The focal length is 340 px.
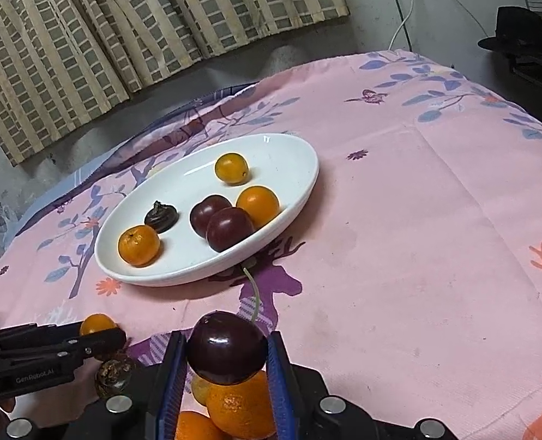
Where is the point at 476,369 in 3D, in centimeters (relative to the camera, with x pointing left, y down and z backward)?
(-11.3, 7.4, -14.1)

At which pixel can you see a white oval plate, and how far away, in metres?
[170,278], 0.247 metres

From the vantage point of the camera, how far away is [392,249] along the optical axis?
234mm

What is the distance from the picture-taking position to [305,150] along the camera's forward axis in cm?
35.5

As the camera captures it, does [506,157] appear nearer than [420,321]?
No

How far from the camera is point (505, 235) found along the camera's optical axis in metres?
0.20

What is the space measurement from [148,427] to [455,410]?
14.7 centimetres

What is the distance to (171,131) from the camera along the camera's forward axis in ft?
2.03

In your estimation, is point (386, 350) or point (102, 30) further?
point (102, 30)

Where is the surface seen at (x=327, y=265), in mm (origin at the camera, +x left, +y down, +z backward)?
(-43, 33, -246)

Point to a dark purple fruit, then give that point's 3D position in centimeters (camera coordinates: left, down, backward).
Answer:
(228,347), at (1.4, 4.4, -11.0)

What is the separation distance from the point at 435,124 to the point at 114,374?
39.9cm

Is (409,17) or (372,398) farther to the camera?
(409,17)

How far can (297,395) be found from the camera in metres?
0.08

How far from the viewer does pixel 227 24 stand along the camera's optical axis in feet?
2.98

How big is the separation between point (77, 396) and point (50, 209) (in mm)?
525

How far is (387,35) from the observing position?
997 mm

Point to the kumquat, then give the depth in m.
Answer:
(98, 323), 0.246 m

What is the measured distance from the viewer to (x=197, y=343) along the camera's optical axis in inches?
4.41

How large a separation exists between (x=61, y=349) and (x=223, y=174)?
25.7 cm
